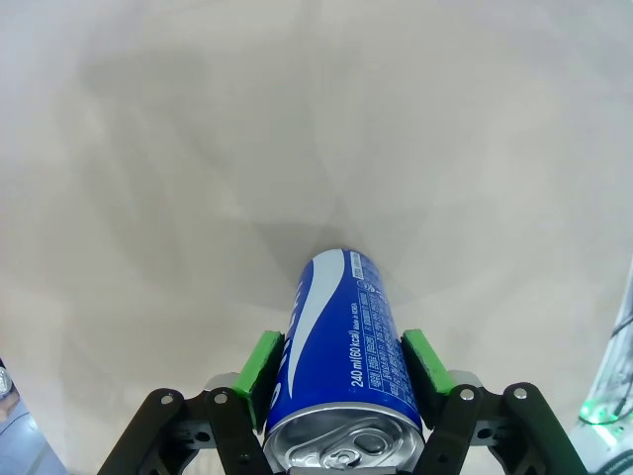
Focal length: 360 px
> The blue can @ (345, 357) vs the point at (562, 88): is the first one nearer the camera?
Yes.
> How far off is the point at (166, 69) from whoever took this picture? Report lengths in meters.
Approximately 0.179 m.
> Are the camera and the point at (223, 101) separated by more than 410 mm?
No.
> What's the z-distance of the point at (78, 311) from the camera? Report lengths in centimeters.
Approximately 22.8 cm.
